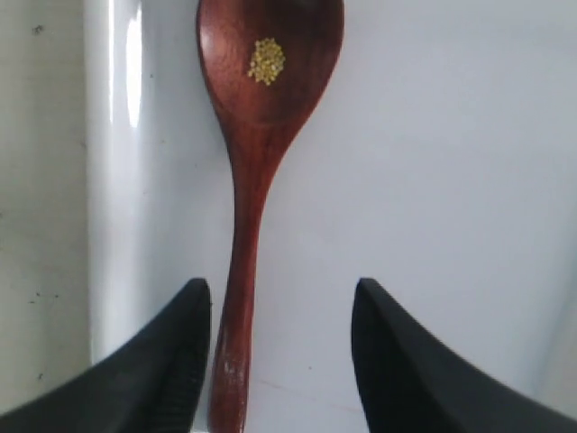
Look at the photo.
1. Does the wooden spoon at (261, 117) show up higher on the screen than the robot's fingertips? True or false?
true
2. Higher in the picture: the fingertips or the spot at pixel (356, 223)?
the spot at pixel (356, 223)
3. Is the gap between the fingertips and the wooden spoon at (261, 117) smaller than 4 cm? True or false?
false
